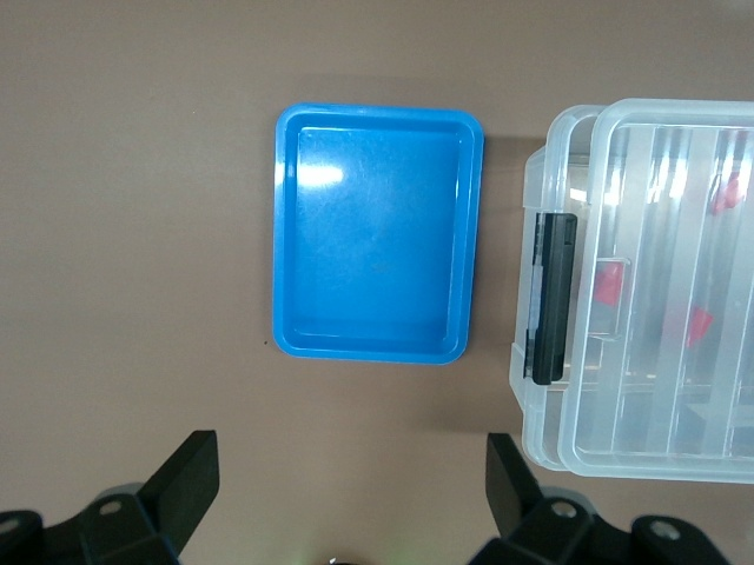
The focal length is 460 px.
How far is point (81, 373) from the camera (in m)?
0.662
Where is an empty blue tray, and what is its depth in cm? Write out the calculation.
Position in the image: (374, 228)
Endpoints: (369, 359), (381, 107)
Size in pixels = √((381 − 369)² + (359 − 107)²) = 252 px
Actual size ≈ 33.0 cm
Distance from the camera = focal length × actual size / size in pixels = 460 × 33.0 / 252 = 60.2 cm
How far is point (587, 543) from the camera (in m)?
0.096
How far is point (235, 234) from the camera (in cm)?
62.6
